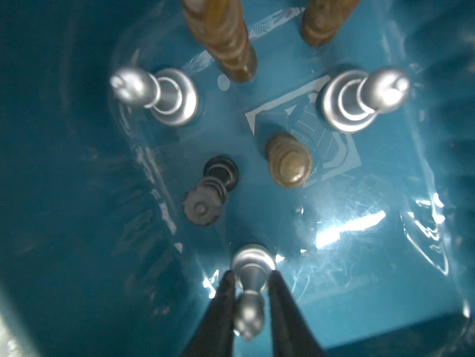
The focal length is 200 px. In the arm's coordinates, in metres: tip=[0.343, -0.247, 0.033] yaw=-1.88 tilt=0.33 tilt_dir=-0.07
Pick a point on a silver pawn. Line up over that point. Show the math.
Silver pawn: pixel (252, 263)
Spot straight below the gripper: (253, 282)
Offset right in the picture: about -0.001 m
Offset up in the picture: about 0.007 m
Picture right, in the arm's axes = (cos(yaw), sin(yaw)) = (cos(-1.88), sin(-1.88)) = (-0.304, -0.953)
Picture up, in the arm's axes = (-sin(yaw), cos(yaw)) = (0.953, -0.304)
Move = offset right * picture right + offset up * picture up = -0.001 * (-0.304, -0.953) + 0.007 * (0.953, -0.304) = (0.007, -0.001) m
Goal = tip + move = (0.343, -0.247) + (0.007, -0.001) = (0.350, -0.248) m
Distance to move = sqrt(0.007^2 + (-0.001)^2) = 0.007 m
Already lined up (within 0.02 m)? 0.007 < 0.02, so yes
